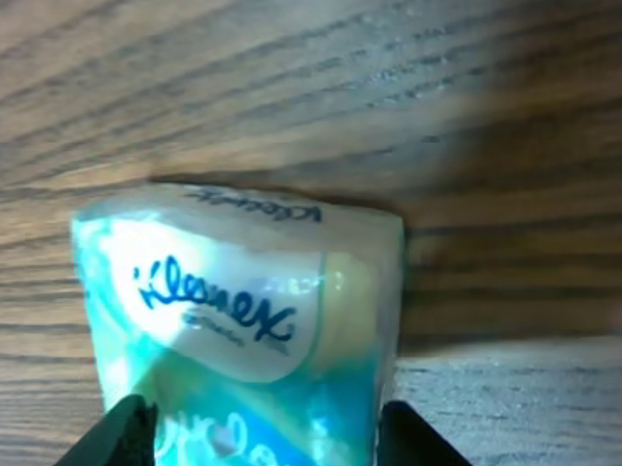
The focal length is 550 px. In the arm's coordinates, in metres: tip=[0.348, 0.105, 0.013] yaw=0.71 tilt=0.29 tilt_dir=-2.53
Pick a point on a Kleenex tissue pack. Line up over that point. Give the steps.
Kleenex tissue pack: pixel (242, 280)
Where the gripper would land: (278, 426)
Offset right in the image ≈ -0.004 m
Offset up in the image ≈ 0.030 m
Image right, in the arm's axes = (cos(yaw), sin(yaw)) = (cos(0.71), sin(0.71)) = (0.758, 0.652)
Image up, in the arm's axes = (-sin(yaw), cos(yaw)) = (-0.652, 0.758)
Move = offset right · image right + offset up · image up = -0.004 · (0.758, 0.652) + 0.030 · (-0.652, 0.758) = (-0.023, 0.020) m
New position = tip + move = (0.348, 0.105) + (-0.023, 0.020) = (0.325, 0.125) m
Distance to move = √((-0.023)² + 0.020²) = 0.030 m
Lined up to begin with (within 0.02 m)? 0.030 ≥ 0.02, so no
